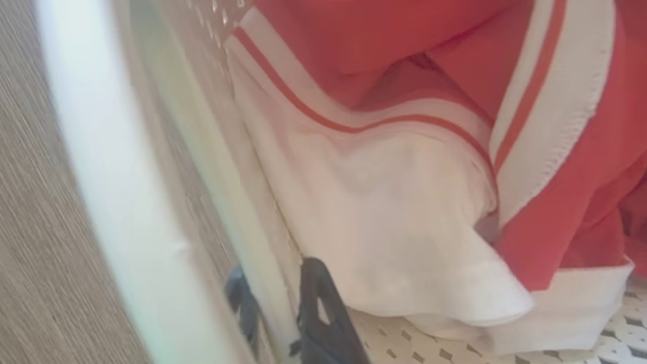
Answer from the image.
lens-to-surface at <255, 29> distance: 5.8 in
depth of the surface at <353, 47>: 5.4 in
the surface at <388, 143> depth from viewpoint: 5.7 in
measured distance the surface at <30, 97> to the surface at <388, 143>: 8.3 in
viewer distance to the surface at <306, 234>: 6.1 in
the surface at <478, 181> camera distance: 5.4 in
